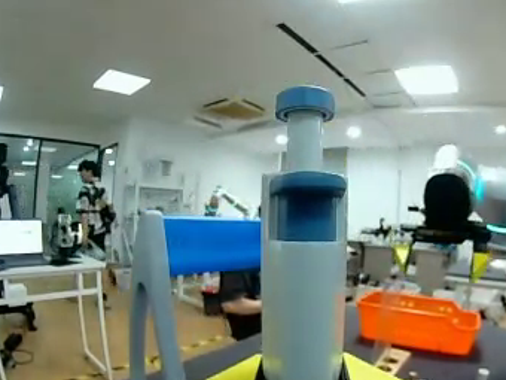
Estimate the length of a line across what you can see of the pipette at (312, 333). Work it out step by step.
Actual size ≈ 2.3 cm
Edge pixels: (262, 333), (343, 333)
Size in pixels = 343 - 262 = 81 px
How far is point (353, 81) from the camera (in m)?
3.20
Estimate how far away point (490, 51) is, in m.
2.07
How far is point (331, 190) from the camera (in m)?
0.08
